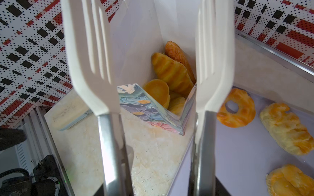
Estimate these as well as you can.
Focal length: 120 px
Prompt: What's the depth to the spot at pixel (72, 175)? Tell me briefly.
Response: Roughly 39.2 centimeters.

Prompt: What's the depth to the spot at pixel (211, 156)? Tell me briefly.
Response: Roughly 6.4 centimeters.

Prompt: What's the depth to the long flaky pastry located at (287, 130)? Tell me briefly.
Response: Roughly 26.4 centimeters.

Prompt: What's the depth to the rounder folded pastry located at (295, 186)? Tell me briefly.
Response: Roughly 23.4 centimeters.

